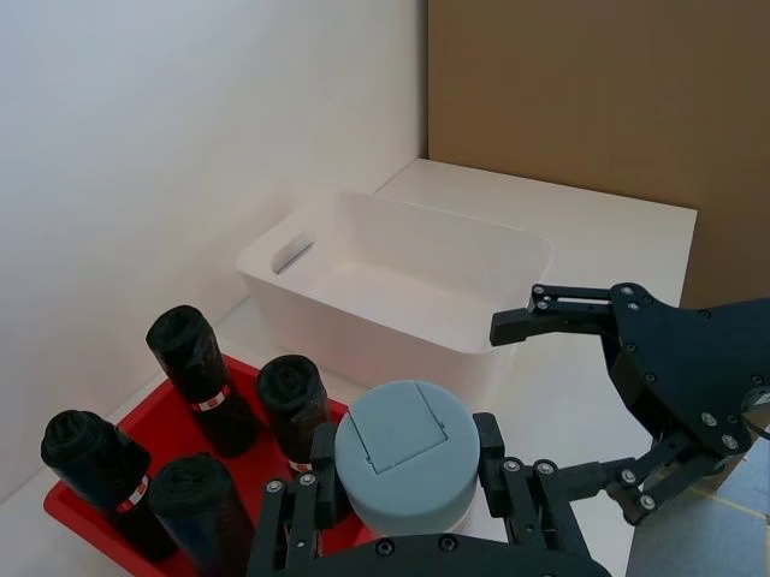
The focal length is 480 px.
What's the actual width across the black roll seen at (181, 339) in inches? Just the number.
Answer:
1.5
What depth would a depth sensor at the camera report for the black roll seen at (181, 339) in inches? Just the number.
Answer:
13.7
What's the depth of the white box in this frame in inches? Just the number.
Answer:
24.6
